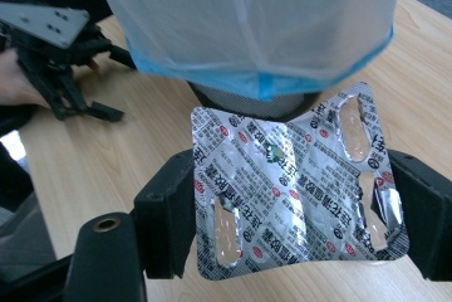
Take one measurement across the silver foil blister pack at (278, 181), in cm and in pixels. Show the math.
True size ≈ 5.9 cm
Edges: (195, 191), (391, 169)
Size in pixels = √((391 − 195)² + (191 − 169)²) = 197 px
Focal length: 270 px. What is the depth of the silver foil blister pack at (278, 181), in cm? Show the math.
Depth = focal length × true size / size in pixels = 270 × 5.9 / 197 = 8.1 cm
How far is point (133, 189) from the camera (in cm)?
32.8
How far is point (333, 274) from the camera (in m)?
0.263
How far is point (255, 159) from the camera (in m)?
0.086
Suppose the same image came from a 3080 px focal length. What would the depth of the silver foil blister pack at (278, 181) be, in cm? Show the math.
Depth = focal length × true size / size in pixels = 3080 × 5.9 / 197 = 92.2 cm
